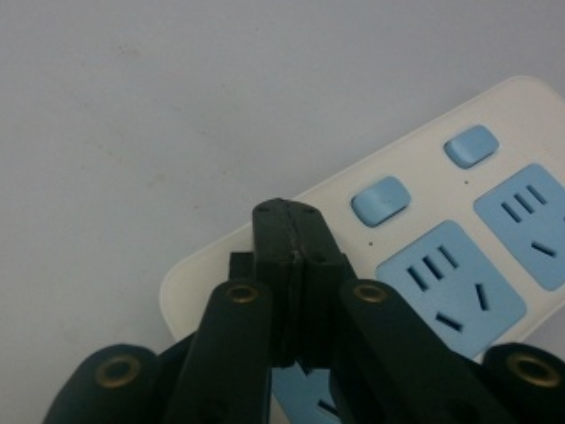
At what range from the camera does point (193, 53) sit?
6.91 inches

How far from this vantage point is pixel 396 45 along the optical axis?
0.645 feet

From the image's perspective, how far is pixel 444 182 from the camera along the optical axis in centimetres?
13.1

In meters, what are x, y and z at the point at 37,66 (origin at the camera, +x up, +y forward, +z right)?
(0.065, 0.160, -0.108)

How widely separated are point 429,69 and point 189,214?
137 millimetres

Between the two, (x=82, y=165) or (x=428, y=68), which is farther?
(x=428, y=68)

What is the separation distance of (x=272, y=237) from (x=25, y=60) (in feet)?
0.505

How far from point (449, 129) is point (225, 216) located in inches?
3.40

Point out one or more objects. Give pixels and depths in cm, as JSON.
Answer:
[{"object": "power strip", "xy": [442, 239], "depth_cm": 12.2}, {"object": "blue switch", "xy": [382, 198], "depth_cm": 12.3}]

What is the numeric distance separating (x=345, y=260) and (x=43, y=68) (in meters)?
0.160

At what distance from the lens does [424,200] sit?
0.127 m

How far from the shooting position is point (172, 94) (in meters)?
0.165

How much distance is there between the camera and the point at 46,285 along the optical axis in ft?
0.411

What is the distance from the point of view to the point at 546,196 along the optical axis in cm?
13.5

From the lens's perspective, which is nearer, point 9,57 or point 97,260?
point 97,260

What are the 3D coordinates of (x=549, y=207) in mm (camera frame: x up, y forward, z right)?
(1, 133, 87)

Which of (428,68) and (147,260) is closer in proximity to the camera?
(147,260)

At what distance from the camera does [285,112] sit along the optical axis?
170mm
